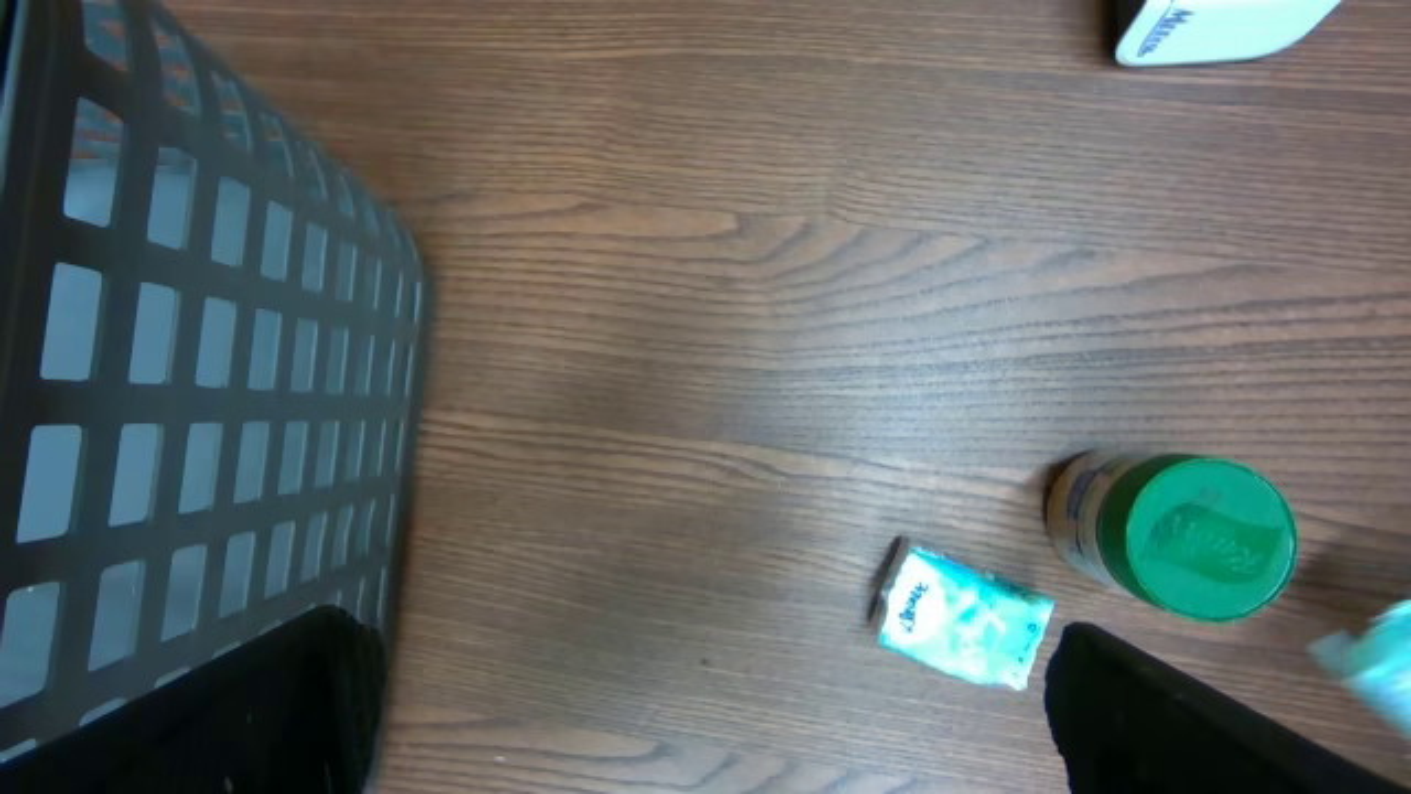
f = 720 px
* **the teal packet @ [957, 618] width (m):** 0.050
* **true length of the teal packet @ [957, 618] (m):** 0.077
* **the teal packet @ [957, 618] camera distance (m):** 0.343
